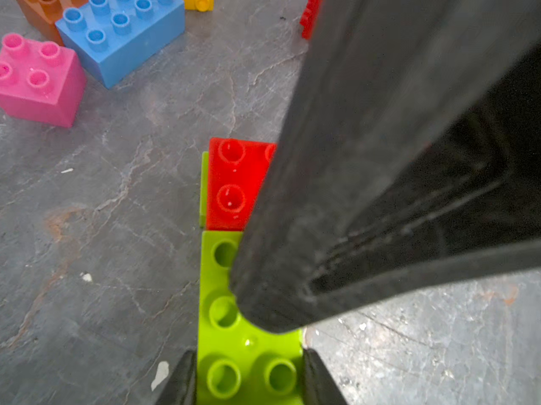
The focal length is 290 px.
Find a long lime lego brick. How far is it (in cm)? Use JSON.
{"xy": [249, 389], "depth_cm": 8.1}
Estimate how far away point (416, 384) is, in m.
0.15
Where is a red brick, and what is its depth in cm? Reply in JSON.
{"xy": [232, 185], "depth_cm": 9.5}
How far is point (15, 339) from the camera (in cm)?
12.3
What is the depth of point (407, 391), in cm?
14.7
